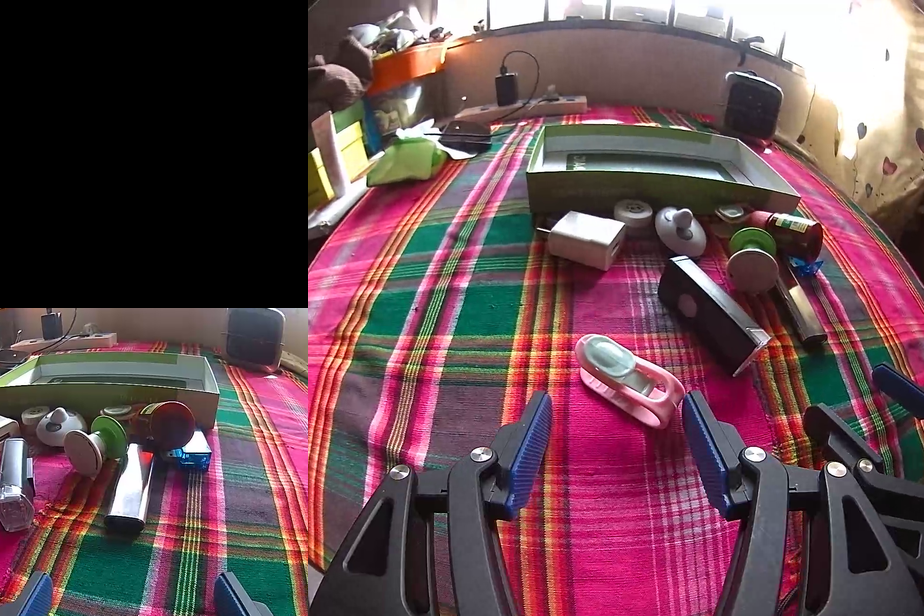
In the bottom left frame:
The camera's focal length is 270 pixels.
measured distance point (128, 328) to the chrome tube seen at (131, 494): 0.654 m
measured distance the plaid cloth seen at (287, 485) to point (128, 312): 0.653 m
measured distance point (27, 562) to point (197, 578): 0.087 m
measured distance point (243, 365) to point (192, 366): 0.181 m
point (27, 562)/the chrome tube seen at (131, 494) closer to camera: point (27, 562)
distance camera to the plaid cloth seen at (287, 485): 0.185 m
